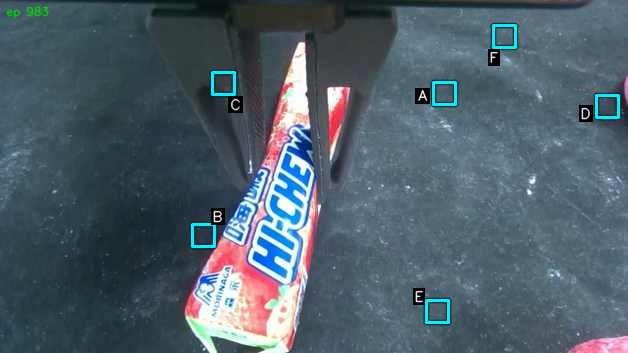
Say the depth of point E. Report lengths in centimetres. 9.7 cm.
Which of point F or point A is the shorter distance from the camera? Point A.
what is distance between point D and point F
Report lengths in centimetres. 6.5 cm.
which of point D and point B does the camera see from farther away Point D.
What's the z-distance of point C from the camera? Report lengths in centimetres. 8.3 cm.
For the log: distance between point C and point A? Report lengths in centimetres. 11.3 cm.
